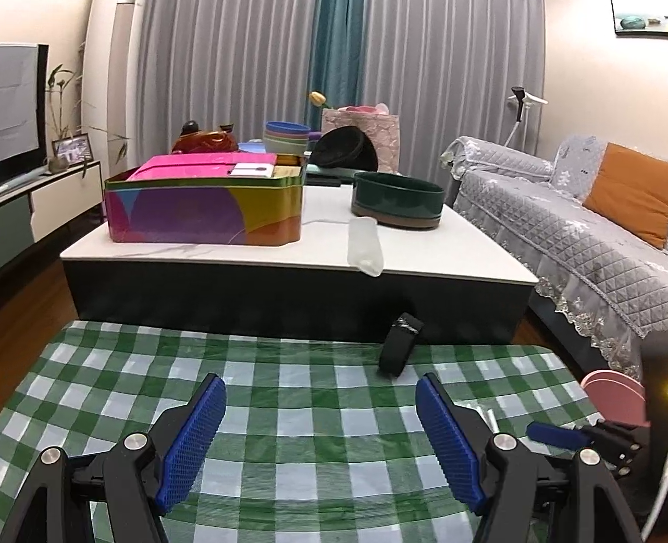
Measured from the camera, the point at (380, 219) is 17.5 inches away.
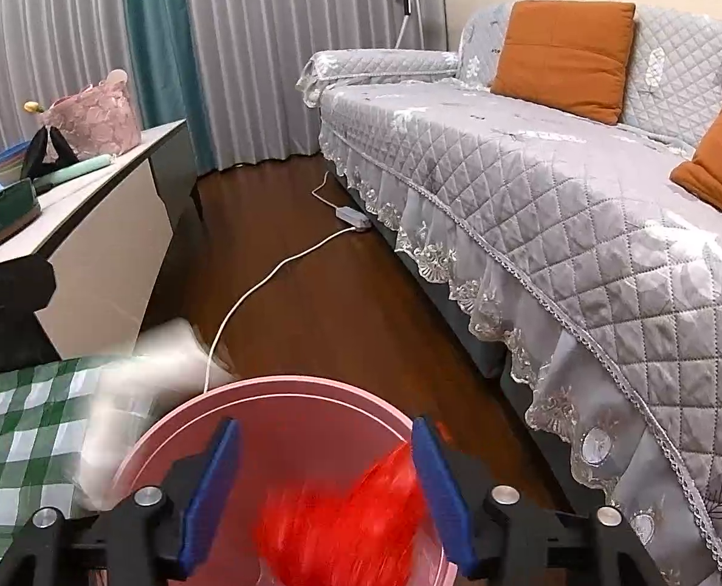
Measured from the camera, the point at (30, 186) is 13.4 inches away.
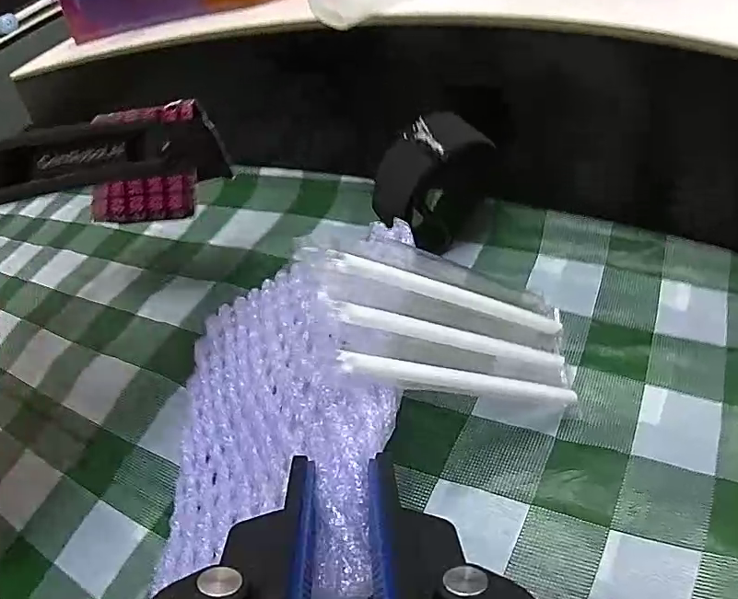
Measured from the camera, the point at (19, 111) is 45.8 inches away.
